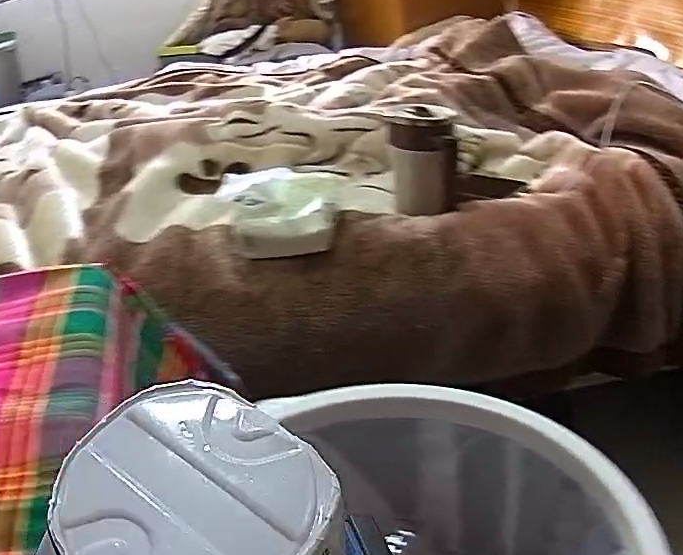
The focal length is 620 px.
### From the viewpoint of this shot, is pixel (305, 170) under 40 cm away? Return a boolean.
False

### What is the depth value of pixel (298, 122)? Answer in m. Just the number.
0.881

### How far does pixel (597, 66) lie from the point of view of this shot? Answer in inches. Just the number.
45.3

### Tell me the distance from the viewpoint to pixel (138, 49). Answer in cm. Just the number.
249.0

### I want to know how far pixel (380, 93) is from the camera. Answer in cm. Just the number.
118.3

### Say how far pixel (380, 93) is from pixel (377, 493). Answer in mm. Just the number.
973

